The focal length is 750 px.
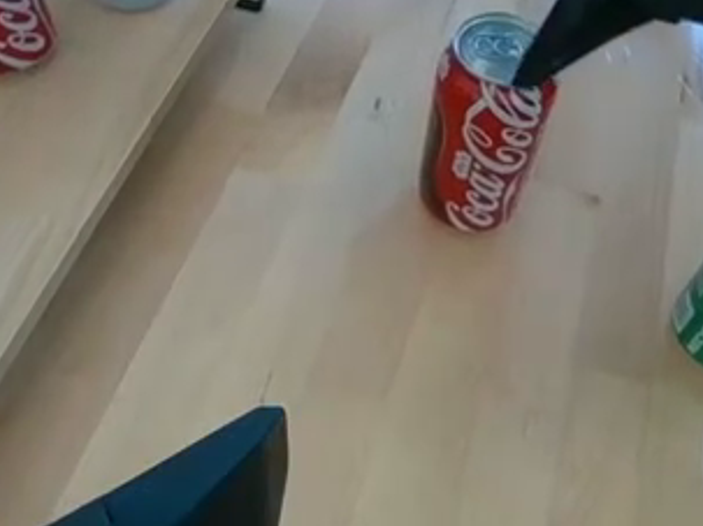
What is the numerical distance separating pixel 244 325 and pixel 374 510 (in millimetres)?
129

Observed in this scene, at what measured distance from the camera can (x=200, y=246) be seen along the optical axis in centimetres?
46.2

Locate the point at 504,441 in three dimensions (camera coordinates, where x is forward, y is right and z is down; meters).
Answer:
(0.396, 0.083, 0.096)

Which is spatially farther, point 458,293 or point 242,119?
point 242,119

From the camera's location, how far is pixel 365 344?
427 mm

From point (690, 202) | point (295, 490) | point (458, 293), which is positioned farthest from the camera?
point (690, 202)

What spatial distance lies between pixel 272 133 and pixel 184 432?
0.22 metres

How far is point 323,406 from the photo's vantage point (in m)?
0.41

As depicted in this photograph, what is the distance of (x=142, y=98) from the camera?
0.47 m

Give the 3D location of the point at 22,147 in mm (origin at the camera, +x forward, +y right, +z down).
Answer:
(443, -183, -64)

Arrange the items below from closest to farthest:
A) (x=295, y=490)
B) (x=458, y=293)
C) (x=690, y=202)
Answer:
(x=295, y=490)
(x=458, y=293)
(x=690, y=202)

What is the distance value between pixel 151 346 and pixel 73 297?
56 millimetres

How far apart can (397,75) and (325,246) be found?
0.16 meters

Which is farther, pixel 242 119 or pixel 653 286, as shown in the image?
pixel 242 119

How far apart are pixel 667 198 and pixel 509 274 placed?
0.14 metres

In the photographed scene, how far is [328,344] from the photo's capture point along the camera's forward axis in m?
0.43

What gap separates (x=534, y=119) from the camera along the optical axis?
39.2 centimetres

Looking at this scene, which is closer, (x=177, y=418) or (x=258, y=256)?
(x=177, y=418)

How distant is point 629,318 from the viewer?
1.447 ft

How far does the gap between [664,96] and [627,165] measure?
8.4cm

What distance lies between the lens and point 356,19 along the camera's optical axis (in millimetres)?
586

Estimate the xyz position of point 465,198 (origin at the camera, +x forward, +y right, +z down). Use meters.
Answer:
(0.445, 0.068, -0.038)

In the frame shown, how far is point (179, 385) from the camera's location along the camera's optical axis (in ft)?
1.34
